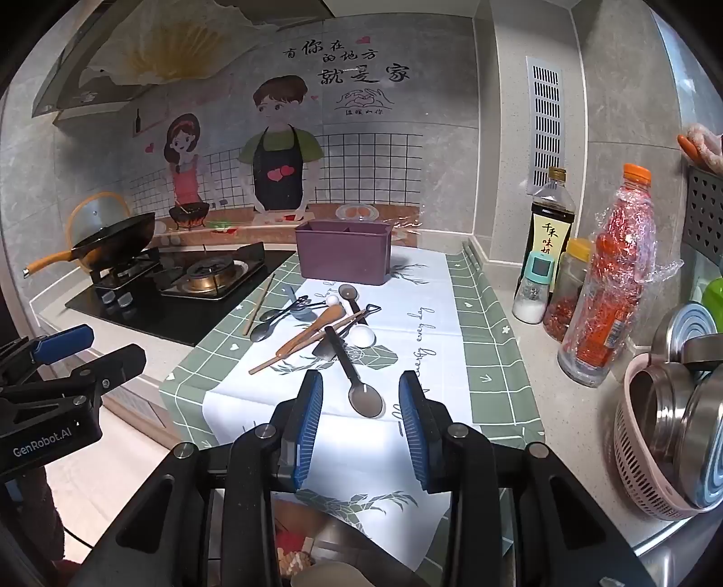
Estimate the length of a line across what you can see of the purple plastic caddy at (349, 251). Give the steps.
True span ≈ 18.8 cm
Edge pixels: (297, 249), (390, 254)
Apparent span = √((390 - 297)² + (254 - 249)²) = 93 px
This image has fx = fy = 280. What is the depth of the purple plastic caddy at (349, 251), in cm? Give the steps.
Distance from the camera = focal length · true span / apparent span = 280 · 18.8 / 93 = 56.6 cm
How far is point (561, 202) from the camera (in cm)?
35.9
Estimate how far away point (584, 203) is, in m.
0.402
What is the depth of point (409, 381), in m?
0.107
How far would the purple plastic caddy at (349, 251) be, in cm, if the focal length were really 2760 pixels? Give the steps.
Distance from the camera = focal length · true span / apparent span = 2760 · 18.8 / 93 = 557.9 cm
